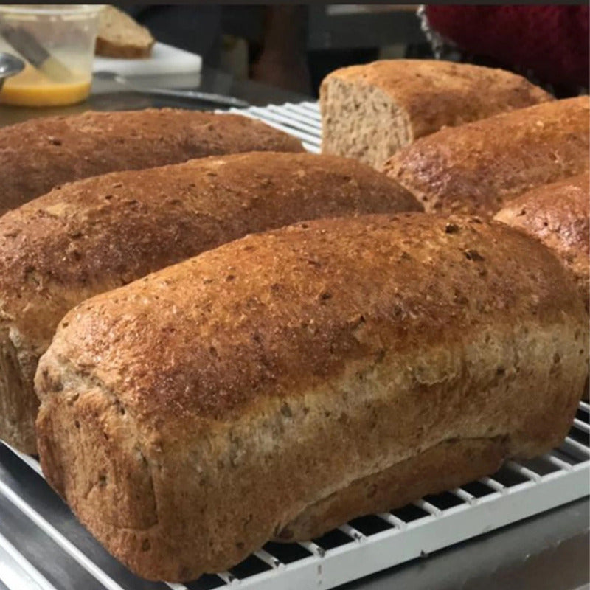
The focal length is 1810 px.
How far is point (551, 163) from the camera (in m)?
1.476
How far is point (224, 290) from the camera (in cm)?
117.1
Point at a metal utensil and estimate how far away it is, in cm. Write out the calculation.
Position in the image: (172, 92)
Edges: (94, 74), (248, 105)
Span in pixels = sqrt((248 - 94)^2 + (105 - 74)^2) = 157 px
Actual span: about 16.3 cm
Distance = focal length * actual span / span in pixels = 1810 * 16.3 / 157 = 187.9 cm
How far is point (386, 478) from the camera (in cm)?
120.7
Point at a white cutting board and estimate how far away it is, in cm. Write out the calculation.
Position in the image: (153, 63)
Edges: (92, 66), (201, 60)
Span in pixels = sqrt((201 - 92)^2 + (66 - 60)^2) = 109 px
Actual span: about 12.0 cm
Distance = focal length * actual span / span in pixels = 1810 * 12.0 / 109 = 199.3 cm
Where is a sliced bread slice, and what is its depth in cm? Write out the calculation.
Position in the image: (122, 36)
Edges: (99, 21), (150, 53)
Span in pixels = sqrt((150 - 99)^2 + (53 - 21)^2) = 60 px
Actual span: about 6.6 cm
Distance = focal length * actual span / span in pixels = 1810 * 6.6 / 60 = 199.1 cm
